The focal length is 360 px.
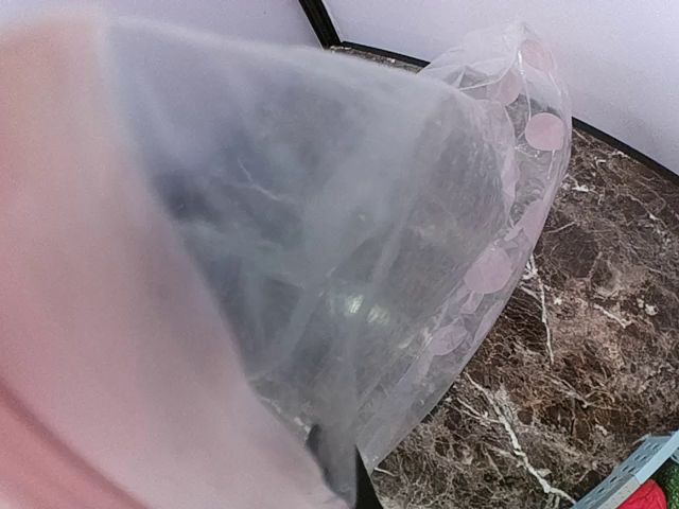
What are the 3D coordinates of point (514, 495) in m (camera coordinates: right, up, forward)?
(0.169, -0.221, 0.254)

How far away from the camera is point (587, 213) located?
0.33 metres

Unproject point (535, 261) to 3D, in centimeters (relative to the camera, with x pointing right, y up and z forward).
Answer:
(21.5, -0.6, 33.9)

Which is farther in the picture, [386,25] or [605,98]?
[386,25]

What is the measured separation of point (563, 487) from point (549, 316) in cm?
16.9

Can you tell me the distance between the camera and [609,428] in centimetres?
24.3

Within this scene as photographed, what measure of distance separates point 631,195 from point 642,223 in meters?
0.04

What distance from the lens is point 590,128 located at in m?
0.37

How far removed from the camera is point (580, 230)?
0.33 metres

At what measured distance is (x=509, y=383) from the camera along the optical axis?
11.87 inches

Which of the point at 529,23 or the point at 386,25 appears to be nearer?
the point at 529,23

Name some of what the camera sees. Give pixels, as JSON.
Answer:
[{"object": "bag", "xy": [424, 212]}]

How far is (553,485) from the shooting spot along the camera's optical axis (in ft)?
0.80

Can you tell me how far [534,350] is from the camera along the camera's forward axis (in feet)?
1.00

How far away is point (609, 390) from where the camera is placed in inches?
10.14

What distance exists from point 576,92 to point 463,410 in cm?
41.1

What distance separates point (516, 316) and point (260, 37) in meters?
0.62

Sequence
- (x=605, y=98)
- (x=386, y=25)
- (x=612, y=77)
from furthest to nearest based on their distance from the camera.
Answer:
(x=386, y=25) → (x=605, y=98) → (x=612, y=77)
